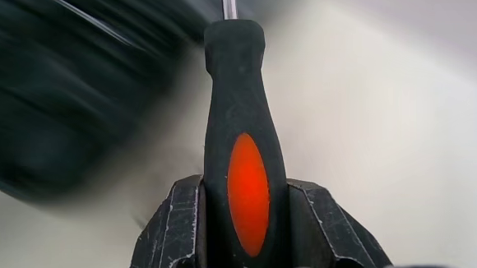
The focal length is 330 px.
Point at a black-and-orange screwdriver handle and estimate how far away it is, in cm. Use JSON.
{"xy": [245, 178], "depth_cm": 8.6}
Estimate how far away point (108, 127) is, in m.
0.170
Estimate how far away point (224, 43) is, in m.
0.099
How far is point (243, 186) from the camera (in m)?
0.086
